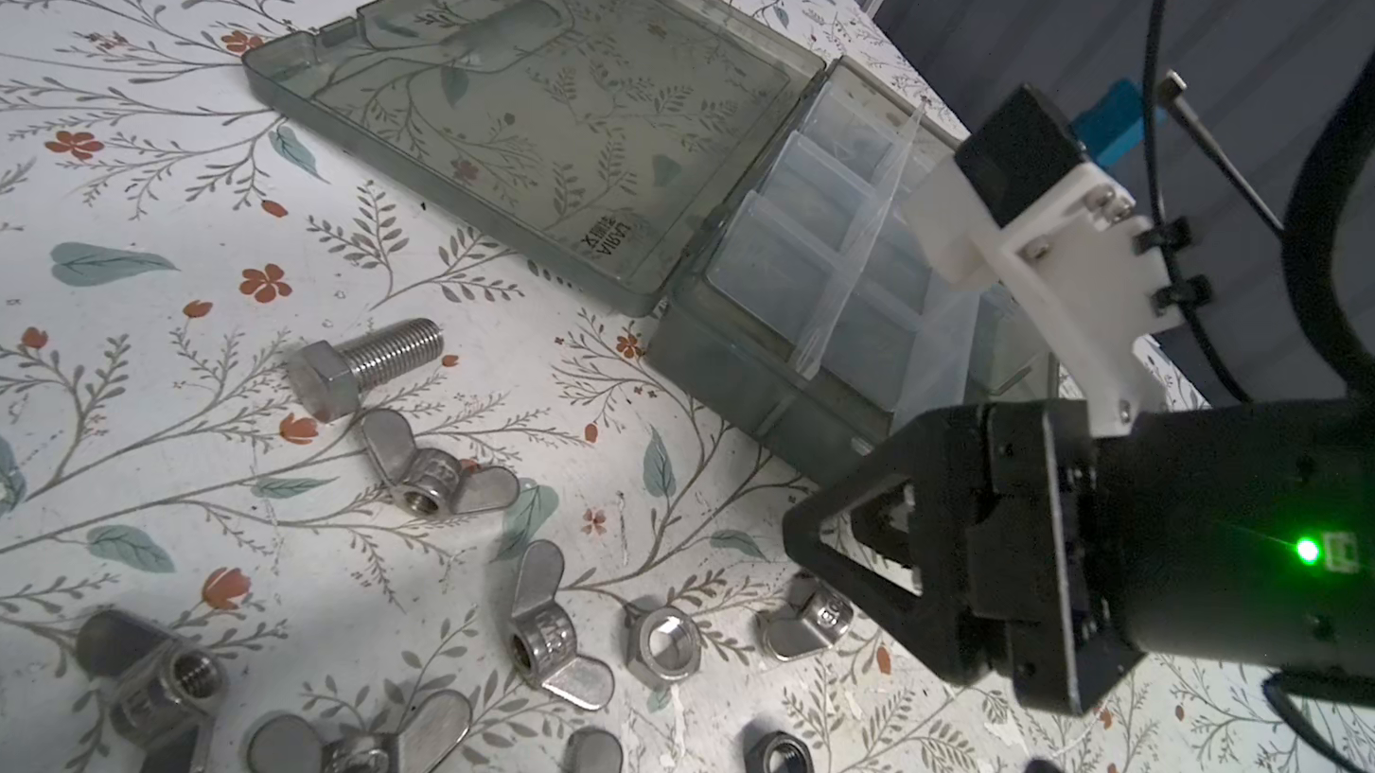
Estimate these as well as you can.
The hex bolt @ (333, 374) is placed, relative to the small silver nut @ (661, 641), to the left in this shot.
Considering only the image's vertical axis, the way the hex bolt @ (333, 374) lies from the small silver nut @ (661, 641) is up.
